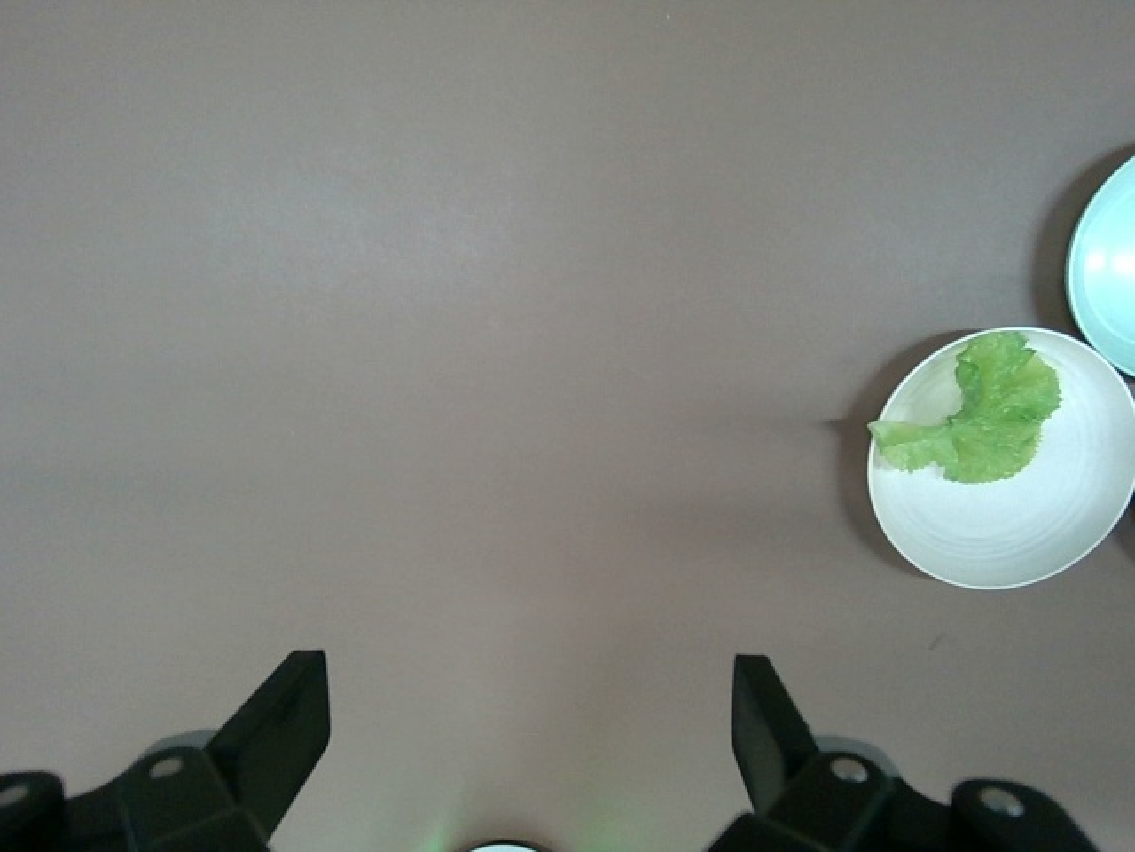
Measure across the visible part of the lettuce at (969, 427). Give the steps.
True size: about 13.3 cm
Endpoints: (917, 470), (1046, 365)
Size in the image = sqrt((1046 - 917)^2 + (470 - 365)^2) = 166 px
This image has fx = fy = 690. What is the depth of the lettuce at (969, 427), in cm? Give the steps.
Depth = focal length * true size / size in the image = 690 * 13.3 / 166 = 55.3 cm
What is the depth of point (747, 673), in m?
0.140
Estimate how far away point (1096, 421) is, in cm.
57.4
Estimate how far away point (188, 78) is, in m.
0.565
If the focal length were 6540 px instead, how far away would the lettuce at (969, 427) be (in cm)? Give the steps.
Depth = focal length * true size / size in the image = 6540 * 13.3 / 166 = 524.0 cm
